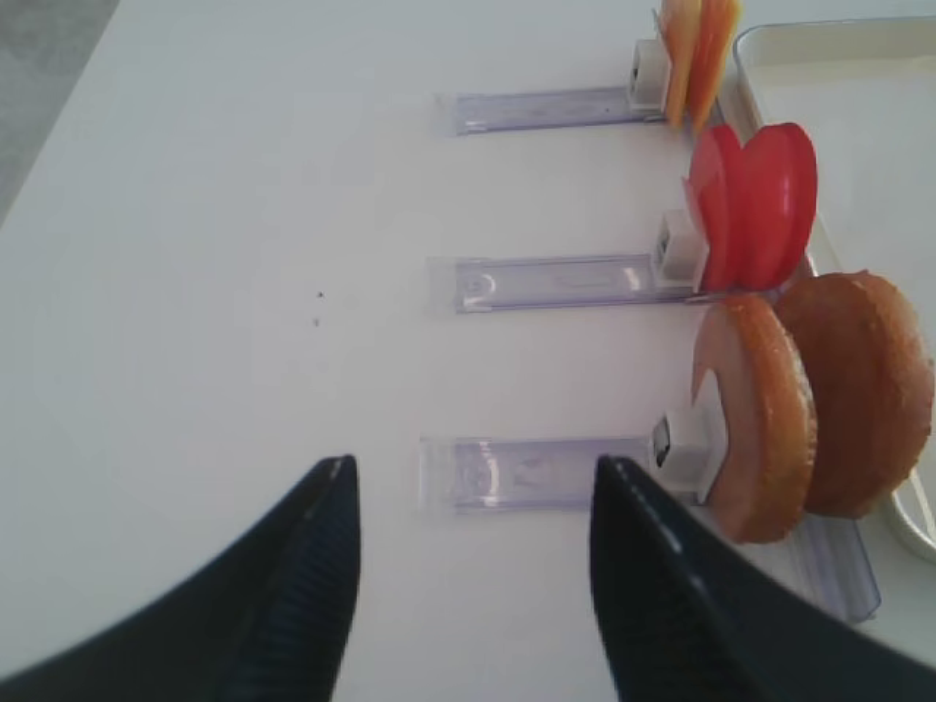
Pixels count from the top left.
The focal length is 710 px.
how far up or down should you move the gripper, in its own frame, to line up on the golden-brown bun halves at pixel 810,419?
4.7 cm down
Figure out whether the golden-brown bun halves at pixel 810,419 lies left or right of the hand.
right
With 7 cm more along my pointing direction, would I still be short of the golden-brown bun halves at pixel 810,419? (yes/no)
yes
